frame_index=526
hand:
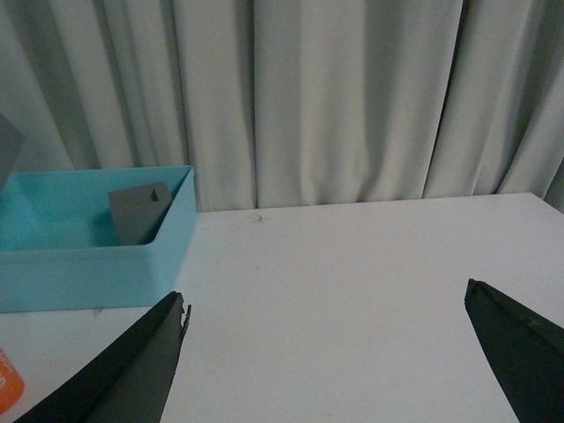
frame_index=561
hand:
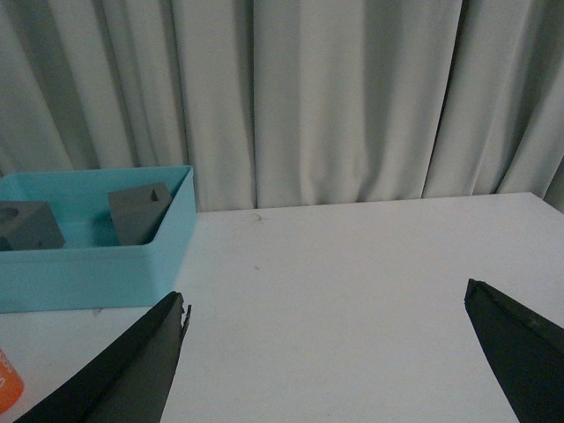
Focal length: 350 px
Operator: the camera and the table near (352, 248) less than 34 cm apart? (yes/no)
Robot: No.
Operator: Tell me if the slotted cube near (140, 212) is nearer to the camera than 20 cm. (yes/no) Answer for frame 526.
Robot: No.
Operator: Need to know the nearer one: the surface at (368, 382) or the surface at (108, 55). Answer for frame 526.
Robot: The surface at (368, 382), it seems.
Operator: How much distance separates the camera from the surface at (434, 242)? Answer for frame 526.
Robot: 56.8 cm.
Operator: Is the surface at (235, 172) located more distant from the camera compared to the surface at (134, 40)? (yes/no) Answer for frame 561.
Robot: Yes.
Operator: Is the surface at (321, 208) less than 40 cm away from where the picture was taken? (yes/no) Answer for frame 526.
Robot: No.
